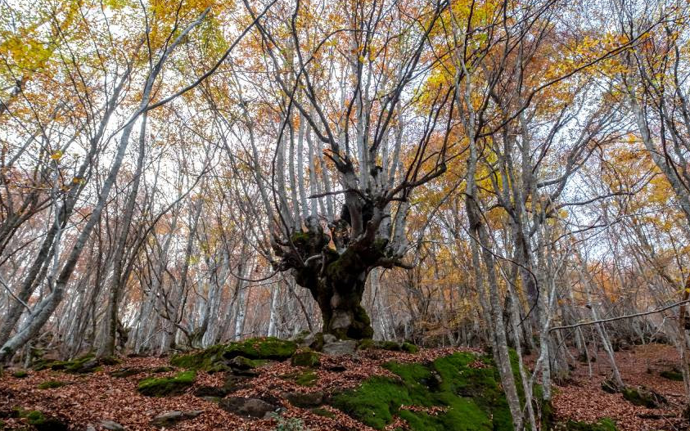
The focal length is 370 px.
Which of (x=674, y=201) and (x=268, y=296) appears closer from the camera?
(x=674, y=201)

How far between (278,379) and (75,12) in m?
8.47

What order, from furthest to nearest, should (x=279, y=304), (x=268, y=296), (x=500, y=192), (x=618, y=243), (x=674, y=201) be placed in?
(x=268, y=296) → (x=279, y=304) → (x=618, y=243) → (x=674, y=201) → (x=500, y=192)

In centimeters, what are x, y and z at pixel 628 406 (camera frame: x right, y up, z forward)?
(635, -422, 838)

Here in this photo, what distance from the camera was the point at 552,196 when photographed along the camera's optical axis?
626cm

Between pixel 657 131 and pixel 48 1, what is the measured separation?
15.6 meters

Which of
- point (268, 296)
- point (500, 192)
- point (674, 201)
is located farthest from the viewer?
point (268, 296)

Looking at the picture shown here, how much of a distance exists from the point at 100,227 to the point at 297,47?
520 centimetres

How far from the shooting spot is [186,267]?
41.0 feet

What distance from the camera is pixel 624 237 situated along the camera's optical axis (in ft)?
49.4

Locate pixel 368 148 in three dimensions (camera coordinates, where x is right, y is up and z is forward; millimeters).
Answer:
(542, 1485, 7953)

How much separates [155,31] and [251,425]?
6.39 meters

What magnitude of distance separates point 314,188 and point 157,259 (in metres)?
8.16

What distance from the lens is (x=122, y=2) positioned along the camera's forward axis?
23.4 feet

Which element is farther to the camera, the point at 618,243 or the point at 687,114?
the point at 618,243

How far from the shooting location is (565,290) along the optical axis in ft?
56.7

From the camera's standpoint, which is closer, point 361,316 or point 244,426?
point 244,426

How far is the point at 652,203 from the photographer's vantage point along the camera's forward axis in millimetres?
12997

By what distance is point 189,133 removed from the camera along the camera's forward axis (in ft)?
41.1

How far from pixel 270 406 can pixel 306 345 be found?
3.22m

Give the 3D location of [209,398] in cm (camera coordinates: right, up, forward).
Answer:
(-204, -278, 622)

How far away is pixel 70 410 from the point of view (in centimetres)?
509

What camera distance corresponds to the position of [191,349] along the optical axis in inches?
431
